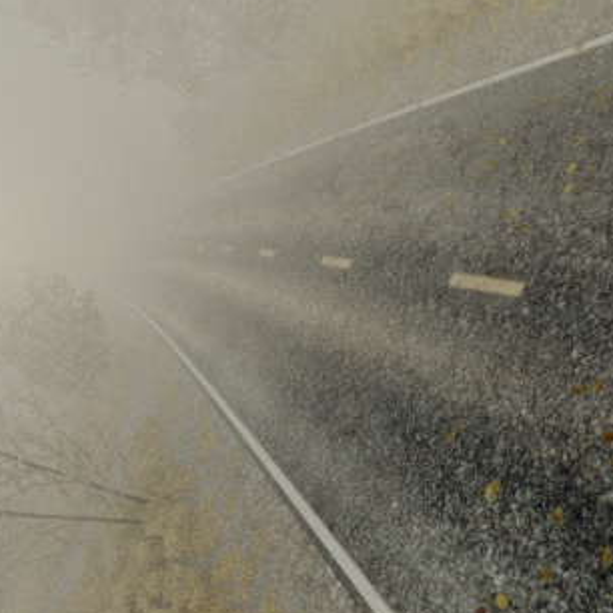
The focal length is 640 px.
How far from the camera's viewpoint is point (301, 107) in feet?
71.4

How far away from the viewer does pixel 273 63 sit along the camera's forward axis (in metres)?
34.0

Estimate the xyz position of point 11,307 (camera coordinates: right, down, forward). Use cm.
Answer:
(-1275, -15, 2969)

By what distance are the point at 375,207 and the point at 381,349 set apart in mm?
3589

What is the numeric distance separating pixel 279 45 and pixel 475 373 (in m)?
33.2

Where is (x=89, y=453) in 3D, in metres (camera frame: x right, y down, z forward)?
(-4.65, 3.11, 14.97)

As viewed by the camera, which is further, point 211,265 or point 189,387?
point 211,265

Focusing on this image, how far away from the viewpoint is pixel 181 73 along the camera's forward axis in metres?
29.1

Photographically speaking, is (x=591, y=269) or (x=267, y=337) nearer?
(x=591, y=269)

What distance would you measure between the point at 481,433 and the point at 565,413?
1093 mm

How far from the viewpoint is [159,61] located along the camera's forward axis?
31128mm

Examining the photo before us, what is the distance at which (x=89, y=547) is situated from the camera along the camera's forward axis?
1858 centimetres

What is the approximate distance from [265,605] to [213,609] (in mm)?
1699

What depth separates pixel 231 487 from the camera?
493 inches

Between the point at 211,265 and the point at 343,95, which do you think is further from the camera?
the point at 211,265

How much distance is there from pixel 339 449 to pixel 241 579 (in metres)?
2.72

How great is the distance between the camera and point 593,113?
23.3 feet

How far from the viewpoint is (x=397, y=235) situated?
10.3 m

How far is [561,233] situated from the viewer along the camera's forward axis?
6640mm

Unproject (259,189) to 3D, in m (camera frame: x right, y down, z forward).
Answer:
(-1.54, -4.10, 21.95)

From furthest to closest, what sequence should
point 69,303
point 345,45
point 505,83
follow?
point 69,303, point 345,45, point 505,83

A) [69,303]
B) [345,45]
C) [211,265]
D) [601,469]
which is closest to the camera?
[601,469]
